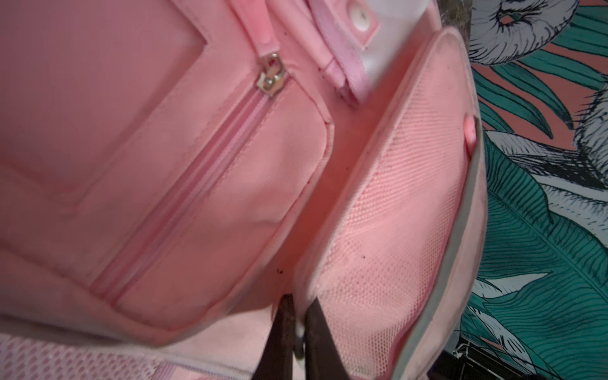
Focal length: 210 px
Tell me the distance between the bag near (241,153) and the zip slider near (271,81).
Options: 3.1 cm | 5.1 cm
3.1 cm
What's the actual width across the zip slider near (271,81)?
1.0 cm
Tell me the distance from the viewpoint to the zip slider near (271,81).
Options: 38.1 cm | 8.9 cm | 18.4 cm
8.9 cm
